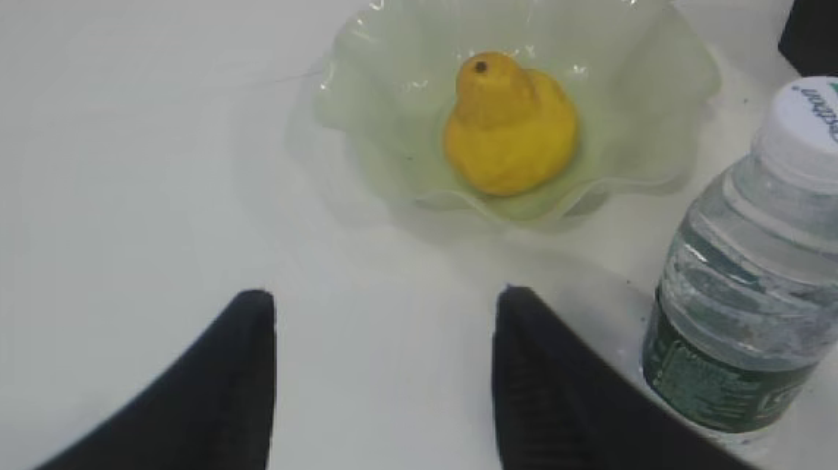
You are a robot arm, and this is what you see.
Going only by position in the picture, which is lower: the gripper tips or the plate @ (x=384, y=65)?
the gripper tips
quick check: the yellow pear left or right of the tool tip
right
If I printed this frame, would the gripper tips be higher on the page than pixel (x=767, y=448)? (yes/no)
yes
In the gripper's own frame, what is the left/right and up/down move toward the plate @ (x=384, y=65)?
0.2 inches right and 1.7 inches down
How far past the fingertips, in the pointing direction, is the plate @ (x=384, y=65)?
13.9 inches
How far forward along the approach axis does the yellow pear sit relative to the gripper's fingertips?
10.0 inches
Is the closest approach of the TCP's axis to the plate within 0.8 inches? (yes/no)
no
